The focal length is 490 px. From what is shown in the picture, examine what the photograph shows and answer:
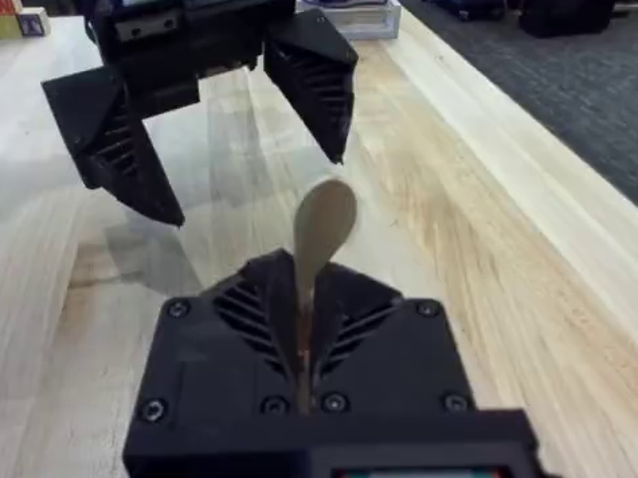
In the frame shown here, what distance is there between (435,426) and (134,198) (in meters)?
0.204

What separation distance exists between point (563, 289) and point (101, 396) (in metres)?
0.273

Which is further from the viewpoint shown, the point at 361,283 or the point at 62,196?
the point at 62,196

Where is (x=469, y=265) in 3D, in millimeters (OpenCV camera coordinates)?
(98, 17, 325)

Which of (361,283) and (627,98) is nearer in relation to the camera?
(361,283)

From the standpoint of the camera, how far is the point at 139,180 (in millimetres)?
253

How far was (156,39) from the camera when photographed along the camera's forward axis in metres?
0.289

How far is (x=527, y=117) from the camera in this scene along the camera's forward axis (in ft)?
1.591

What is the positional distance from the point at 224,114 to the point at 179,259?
0.211m

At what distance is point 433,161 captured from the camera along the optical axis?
0.422 metres

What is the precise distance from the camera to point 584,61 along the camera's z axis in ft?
9.760

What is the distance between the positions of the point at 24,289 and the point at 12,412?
8.9cm

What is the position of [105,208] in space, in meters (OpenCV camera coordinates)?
(-0.160, -0.023, 0.361)

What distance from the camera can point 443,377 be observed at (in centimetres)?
12.0

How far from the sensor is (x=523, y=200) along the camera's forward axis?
381mm

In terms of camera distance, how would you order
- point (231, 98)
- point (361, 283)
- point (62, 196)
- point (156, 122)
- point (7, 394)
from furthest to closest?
point (231, 98) → point (156, 122) → point (62, 196) → point (7, 394) → point (361, 283)

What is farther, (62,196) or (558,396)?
(62,196)

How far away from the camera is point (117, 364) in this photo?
258 mm

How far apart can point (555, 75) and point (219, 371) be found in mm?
3137

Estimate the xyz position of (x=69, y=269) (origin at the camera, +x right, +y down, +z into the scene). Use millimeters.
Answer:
(-162, 20, 312)

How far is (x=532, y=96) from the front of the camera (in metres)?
2.586

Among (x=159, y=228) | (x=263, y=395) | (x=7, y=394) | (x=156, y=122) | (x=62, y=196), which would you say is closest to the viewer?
(x=263, y=395)

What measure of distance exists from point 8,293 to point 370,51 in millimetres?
496
